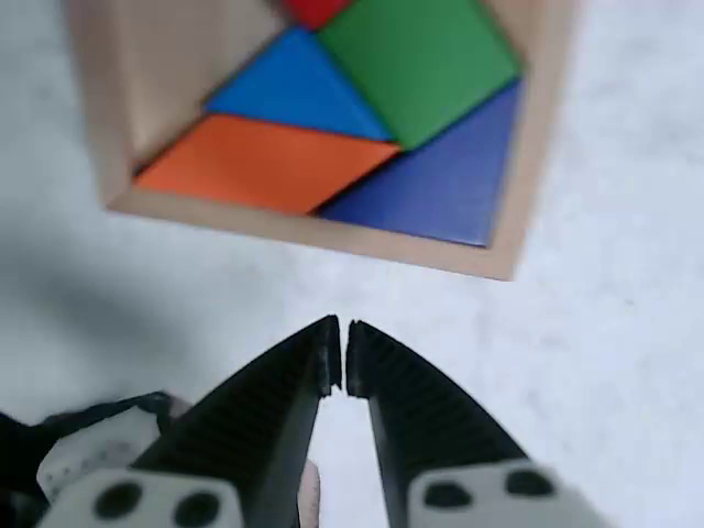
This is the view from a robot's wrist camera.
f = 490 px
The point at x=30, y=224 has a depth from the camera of 7.0 inches.
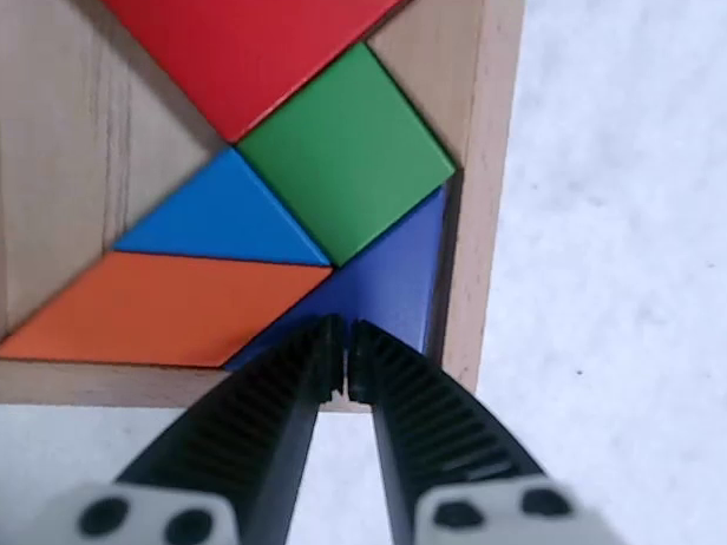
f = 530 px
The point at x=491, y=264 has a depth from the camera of 4.9 inches.
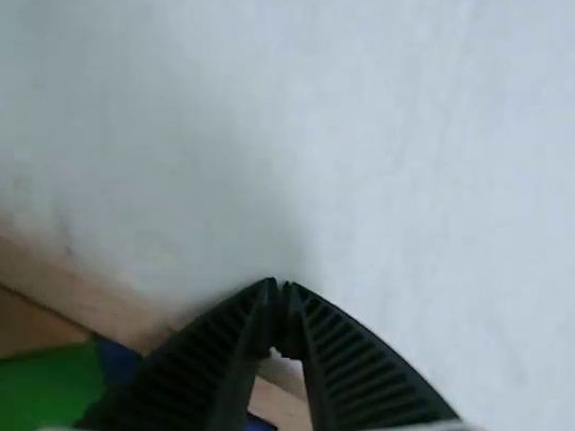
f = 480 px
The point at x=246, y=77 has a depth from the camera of 5.0 inches.
